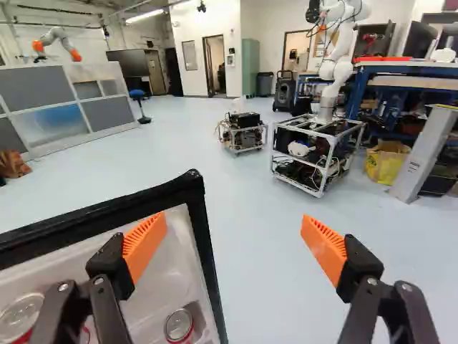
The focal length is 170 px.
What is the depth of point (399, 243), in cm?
107.9
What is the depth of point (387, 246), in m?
1.064
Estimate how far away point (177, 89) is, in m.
8.188
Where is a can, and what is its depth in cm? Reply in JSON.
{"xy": [179, 327], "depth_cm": 32.5}
